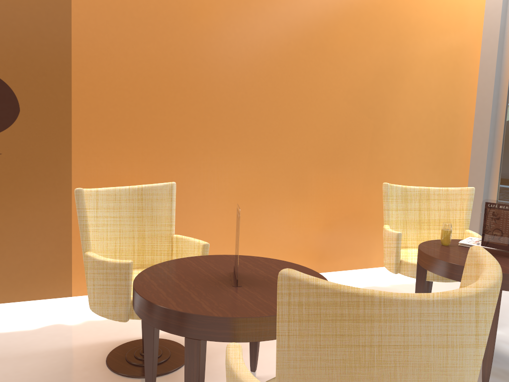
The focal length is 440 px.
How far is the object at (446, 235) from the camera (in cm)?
290.7
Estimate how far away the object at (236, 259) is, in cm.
198.0
